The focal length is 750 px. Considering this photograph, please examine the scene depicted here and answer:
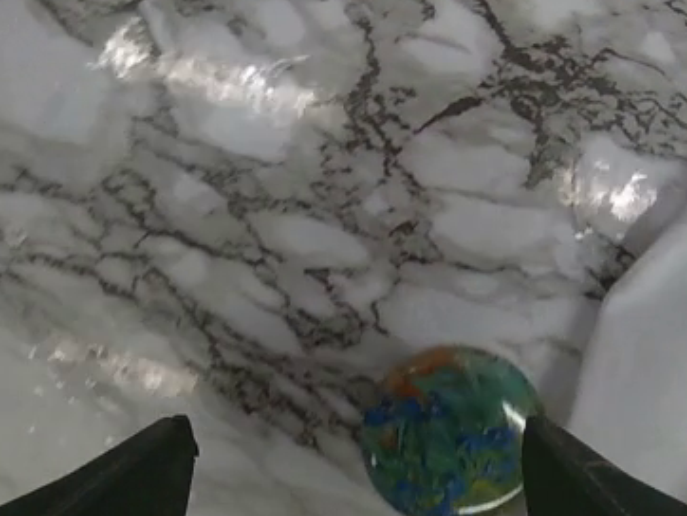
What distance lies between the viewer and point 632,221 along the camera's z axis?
164 millimetres

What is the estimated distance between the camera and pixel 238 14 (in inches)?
6.36

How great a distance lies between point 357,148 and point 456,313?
43mm

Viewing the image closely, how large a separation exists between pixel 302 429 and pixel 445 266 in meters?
0.051

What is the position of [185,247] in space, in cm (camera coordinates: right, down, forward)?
(-3.5, -0.2, 16.9)

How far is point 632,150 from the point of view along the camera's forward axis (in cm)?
16.2

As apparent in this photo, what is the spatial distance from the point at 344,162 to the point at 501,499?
3.34 inches

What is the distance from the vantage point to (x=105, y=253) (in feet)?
0.557

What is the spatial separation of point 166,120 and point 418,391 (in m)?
0.081

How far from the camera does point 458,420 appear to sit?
0.165m

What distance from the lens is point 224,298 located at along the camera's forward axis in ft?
0.558

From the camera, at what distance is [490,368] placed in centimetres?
16.6

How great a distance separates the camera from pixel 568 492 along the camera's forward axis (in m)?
0.109

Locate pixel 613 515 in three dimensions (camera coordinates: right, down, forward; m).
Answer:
(0.034, 0.032, 0.089)
